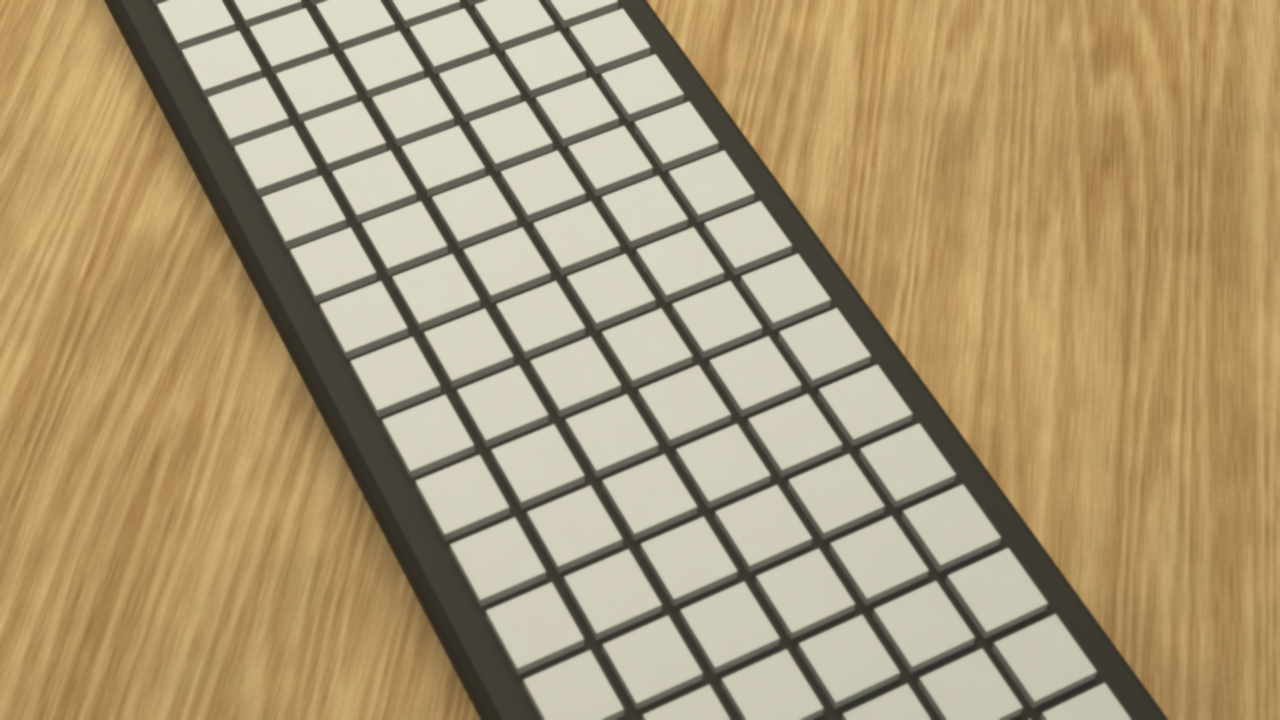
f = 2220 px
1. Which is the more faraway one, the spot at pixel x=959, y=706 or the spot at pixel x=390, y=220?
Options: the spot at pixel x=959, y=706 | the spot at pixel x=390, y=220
the spot at pixel x=390, y=220
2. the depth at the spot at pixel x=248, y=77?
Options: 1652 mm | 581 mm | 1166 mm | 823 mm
581 mm
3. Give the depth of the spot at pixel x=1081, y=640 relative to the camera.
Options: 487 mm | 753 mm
487 mm
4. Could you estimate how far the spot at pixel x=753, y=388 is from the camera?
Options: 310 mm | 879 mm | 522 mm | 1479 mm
522 mm
